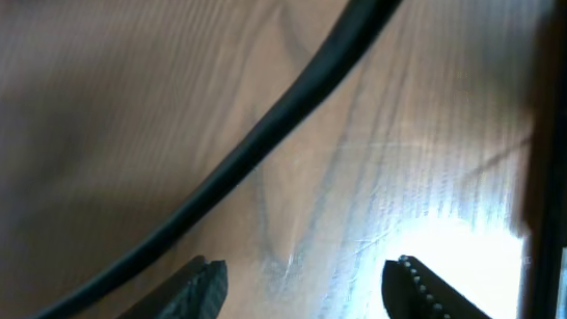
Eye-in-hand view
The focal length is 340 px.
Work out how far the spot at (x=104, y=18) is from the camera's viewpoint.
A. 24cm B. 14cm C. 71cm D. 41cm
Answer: A.
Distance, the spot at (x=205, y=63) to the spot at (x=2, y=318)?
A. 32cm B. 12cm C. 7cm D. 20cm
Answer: D.
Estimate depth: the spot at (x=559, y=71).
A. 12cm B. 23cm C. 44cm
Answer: B.
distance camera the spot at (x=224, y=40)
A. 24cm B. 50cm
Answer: A.
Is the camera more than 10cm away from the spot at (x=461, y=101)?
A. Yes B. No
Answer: A.
